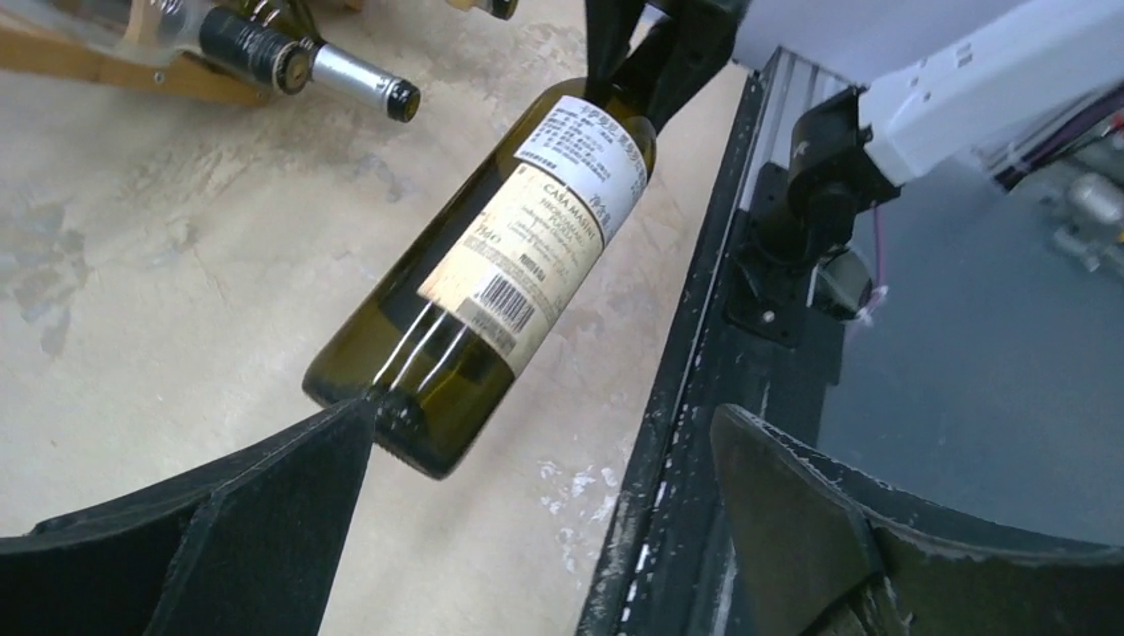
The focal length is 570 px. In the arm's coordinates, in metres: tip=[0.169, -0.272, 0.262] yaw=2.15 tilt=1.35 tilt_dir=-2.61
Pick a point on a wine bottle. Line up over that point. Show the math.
Wine bottle: pixel (142, 32)
Where the gripper would land: (458, 546)
Gap right in the image ≈ -0.200 m
Gap up in the image ≈ 0.223 m
Image right, in the arm's axes = (cos(yaw), sin(yaw)) = (cos(2.15), sin(2.15)) = (-0.547, 0.837)
Image up, in the arm's axes = (-sin(yaw), cos(yaw)) = (-0.837, -0.547)
Move = gap right × image right + gap up × image up = -0.200 × (-0.547, 0.837) + 0.223 × (-0.837, -0.547) = (-0.077, -0.289) m
New position = tip + move = (0.169, -0.272) + (-0.077, -0.289) = (0.092, -0.561) m
Distance to move = √((-0.077)² + (-0.289)²) = 0.299 m
Lined up before the move (within 0.02 m)? 0.299 ≥ 0.02, so no
